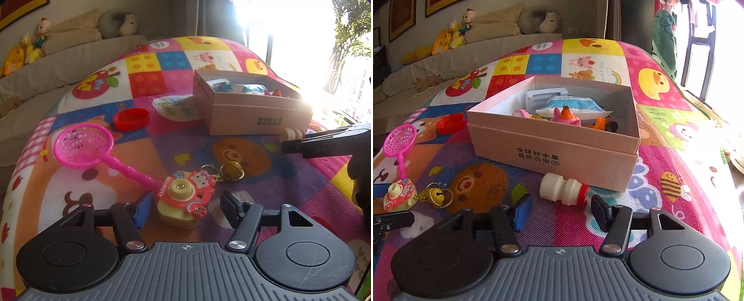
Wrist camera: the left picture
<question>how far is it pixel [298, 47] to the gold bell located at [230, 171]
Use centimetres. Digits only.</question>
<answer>266.4</answer>
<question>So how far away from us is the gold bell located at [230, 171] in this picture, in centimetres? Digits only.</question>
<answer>18.9</answer>
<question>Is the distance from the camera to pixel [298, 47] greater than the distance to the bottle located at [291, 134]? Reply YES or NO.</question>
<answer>YES</answer>
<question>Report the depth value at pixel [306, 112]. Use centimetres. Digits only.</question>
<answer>24.9</answer>
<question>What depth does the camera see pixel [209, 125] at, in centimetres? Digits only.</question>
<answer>26.2</answer>
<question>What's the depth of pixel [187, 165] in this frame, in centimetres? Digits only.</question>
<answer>21.0</answer>
